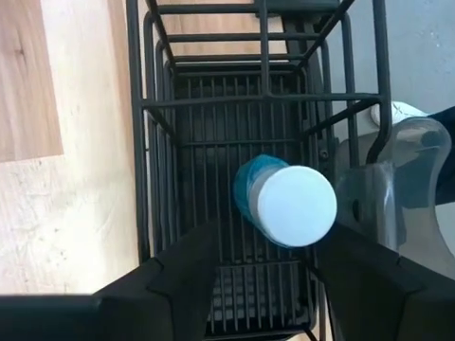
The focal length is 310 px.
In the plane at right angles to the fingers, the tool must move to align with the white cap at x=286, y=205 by 0 centimetres right and 2 centimetres up.
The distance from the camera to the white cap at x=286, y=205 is 8 centimetres.
